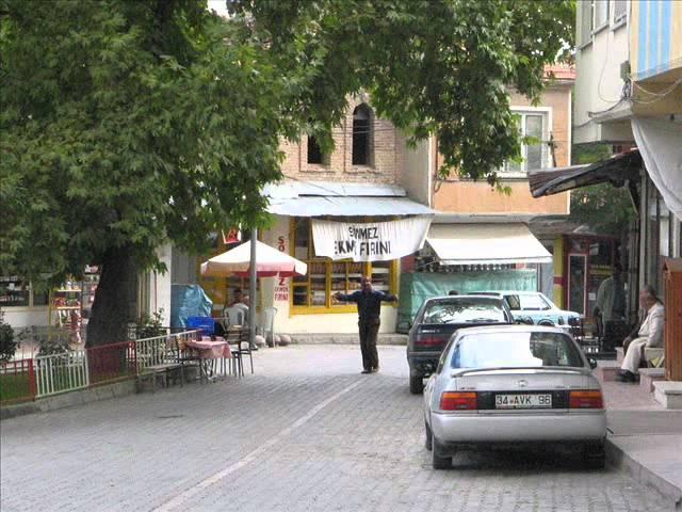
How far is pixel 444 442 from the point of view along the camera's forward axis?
12492 mm

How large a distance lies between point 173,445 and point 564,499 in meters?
6.42

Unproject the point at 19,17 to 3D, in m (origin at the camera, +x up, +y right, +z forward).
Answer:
(3.86, -5.21, 20.53)

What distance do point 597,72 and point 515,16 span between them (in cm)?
445

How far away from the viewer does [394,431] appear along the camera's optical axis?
663 inches

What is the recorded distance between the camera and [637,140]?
18.6 meters

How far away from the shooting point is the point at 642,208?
24188 millimetres

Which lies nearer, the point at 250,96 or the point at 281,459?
the point at 281,459

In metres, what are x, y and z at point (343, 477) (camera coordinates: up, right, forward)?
(-2.25, 0.03, 12.91)

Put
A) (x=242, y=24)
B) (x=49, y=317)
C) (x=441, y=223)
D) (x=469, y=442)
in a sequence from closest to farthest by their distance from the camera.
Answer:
(x=469, y=442), (x=242, y=24), (x=49, y=317), (x=441, y=223)

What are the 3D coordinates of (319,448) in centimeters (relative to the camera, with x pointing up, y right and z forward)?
(-232, -26, 1531)

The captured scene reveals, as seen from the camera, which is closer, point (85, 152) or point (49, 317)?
point (85, 152)

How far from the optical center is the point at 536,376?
12.3 meters

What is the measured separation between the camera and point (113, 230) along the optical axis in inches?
796

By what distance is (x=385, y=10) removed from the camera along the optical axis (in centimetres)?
2295

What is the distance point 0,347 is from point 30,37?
5.42 meters

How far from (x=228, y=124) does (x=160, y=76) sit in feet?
4.22

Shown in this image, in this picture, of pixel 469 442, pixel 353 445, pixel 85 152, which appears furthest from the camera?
pixel 85 152

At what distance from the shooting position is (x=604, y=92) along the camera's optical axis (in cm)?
2031

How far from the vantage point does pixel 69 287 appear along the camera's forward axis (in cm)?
3559

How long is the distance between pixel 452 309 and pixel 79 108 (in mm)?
7259

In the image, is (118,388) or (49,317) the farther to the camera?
(49,317)

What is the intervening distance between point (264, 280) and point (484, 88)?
55.2 feet
